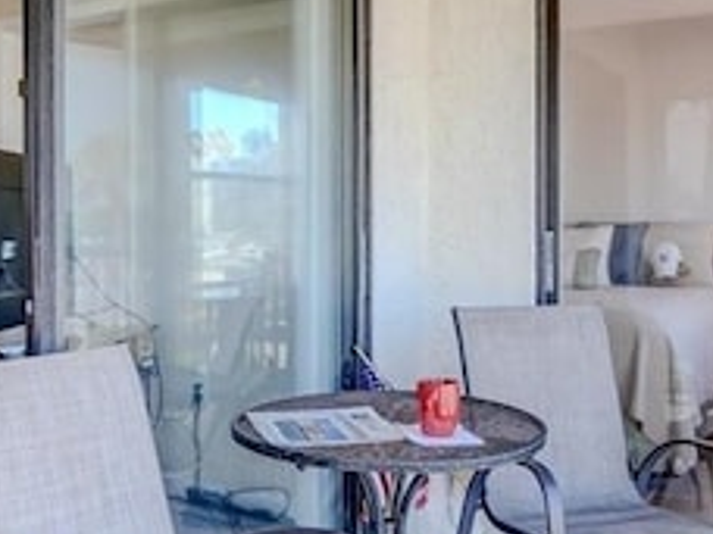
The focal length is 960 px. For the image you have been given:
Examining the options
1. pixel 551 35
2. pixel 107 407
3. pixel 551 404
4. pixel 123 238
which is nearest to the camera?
pixel 107 407

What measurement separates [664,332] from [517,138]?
0.78 m

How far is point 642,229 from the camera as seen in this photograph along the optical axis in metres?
3.07

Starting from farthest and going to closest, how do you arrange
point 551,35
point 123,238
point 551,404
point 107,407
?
point 551,35, point 551,404, point 123,238, point 107,407

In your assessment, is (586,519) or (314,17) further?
(314,17)

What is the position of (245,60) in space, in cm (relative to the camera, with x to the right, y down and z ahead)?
(-32, -59, 271)

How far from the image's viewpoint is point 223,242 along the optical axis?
2.63 m

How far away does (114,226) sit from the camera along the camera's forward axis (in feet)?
7.27

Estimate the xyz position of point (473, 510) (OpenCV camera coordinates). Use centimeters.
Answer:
(29, 60, 238)

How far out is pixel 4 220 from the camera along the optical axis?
9.28 feet

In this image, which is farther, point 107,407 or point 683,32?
point 683,32

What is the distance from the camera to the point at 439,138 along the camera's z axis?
3.34 meters

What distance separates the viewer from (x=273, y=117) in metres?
2.81

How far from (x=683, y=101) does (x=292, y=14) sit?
4.08 ft

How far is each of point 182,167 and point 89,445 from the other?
0.95m

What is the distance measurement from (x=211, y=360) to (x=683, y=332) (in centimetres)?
149

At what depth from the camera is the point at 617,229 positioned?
10.2 feet

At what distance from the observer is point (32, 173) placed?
6.26ft

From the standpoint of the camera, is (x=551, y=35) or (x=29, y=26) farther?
(x=551, y=35)

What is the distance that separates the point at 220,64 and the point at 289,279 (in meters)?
0.68

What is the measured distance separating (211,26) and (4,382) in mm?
1299

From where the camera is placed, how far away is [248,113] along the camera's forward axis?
272cm

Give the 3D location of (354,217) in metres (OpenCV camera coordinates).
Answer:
(-0.01, -0.16, 3.08)
